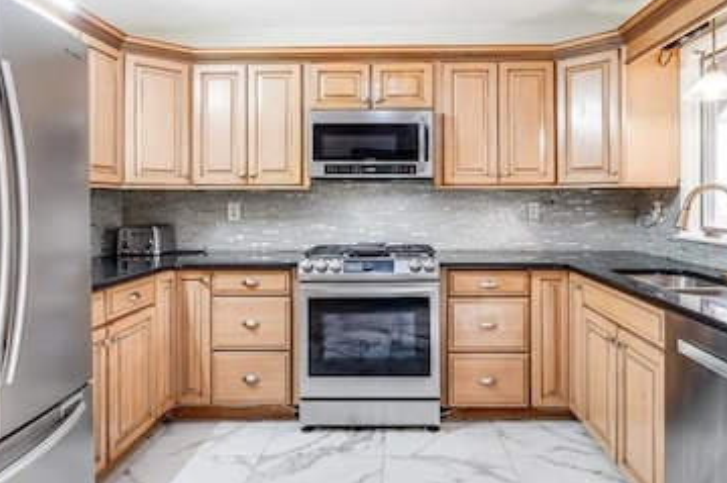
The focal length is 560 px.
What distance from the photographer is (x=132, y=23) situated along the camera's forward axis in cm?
358

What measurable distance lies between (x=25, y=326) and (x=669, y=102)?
129 inches

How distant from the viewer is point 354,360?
10.3 ft

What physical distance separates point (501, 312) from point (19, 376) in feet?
7.74

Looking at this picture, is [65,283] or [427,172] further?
[427,172]

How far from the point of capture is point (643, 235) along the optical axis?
3565mm

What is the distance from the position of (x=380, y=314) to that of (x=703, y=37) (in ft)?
7.58

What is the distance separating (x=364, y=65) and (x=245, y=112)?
79 cm

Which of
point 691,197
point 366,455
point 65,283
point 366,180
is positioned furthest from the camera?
point 366,180

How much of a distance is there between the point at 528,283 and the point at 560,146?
88 cm

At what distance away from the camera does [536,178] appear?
336 centimetres

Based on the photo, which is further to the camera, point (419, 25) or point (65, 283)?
point (419, 25)

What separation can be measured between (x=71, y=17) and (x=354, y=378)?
235 cm

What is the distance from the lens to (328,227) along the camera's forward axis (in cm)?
377

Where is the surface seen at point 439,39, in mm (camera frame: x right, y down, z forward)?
(510, -1351, 3600)

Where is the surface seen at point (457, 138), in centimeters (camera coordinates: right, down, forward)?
(59, -64, 338)

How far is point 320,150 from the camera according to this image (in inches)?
132

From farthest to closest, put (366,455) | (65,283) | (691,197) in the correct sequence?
(366,455) > (691,197) > (65,283)

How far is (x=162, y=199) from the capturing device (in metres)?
3.81

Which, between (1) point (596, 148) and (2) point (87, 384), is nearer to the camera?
(2) point (87, 384)

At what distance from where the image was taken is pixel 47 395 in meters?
1.61

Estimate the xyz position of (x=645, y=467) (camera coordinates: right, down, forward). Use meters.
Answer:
(1.10, 0.88, 2.18)

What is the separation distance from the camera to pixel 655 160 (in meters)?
3.12
